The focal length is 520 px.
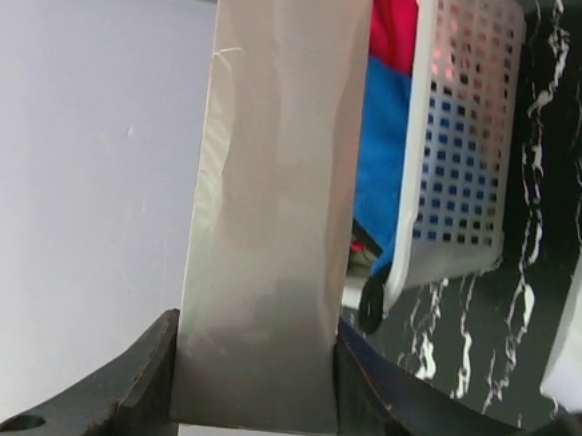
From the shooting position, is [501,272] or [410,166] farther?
[501,272]

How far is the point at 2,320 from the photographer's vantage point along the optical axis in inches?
24.94

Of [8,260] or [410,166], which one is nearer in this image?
[410,166]

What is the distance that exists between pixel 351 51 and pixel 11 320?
25.54 inches

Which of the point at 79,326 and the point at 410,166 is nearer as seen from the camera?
the point at 410,166

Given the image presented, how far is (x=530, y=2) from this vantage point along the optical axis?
1.292ft

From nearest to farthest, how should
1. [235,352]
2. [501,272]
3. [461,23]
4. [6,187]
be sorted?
1. [235,352]
2. [461,23]
3. [501,272]
4. [6,187]

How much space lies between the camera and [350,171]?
127 mm

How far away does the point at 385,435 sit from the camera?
6.3cm

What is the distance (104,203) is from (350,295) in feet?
1.324

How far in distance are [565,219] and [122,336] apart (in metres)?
0.545

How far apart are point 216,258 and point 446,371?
368mm

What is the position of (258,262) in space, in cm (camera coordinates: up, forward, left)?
(-1.0, 12.1, 0.8)

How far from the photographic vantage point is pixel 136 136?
2.189 ft

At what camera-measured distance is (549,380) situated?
27.6cm

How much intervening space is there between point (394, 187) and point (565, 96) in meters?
0.124

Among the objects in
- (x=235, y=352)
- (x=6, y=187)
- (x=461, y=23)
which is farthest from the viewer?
(x=6, y=187)

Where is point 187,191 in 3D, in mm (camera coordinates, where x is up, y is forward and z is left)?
(35, 689, 137)

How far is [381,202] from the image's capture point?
0.357m

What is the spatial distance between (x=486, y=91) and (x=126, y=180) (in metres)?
0.458

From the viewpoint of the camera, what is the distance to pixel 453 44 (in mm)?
350

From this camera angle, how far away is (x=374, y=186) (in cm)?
36.4

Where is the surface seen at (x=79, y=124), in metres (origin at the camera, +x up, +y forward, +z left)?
(0.117, 0.647, 0.265)
